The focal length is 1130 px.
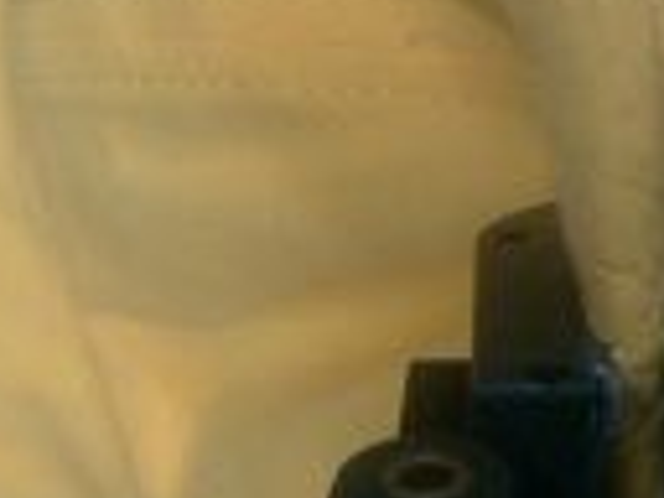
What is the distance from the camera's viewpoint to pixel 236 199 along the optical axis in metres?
0.14

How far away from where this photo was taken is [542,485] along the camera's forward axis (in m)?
0.08

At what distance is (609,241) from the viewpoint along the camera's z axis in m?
0.09

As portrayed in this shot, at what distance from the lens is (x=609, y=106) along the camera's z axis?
0.276 feet

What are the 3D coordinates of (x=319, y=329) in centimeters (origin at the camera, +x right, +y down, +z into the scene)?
(-0.1, 1.0, 14.6)

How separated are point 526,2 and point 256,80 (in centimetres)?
5.5

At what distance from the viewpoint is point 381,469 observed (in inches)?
2.92

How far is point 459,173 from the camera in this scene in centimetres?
13.1

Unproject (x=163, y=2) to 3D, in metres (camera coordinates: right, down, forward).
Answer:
(-0.020, -0.030, 0.143)

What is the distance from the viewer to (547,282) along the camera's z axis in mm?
93

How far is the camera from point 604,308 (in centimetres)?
8.7

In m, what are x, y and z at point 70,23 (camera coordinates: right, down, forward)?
(-0.033, -0.029, 0.153)

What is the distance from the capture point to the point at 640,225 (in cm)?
8.6
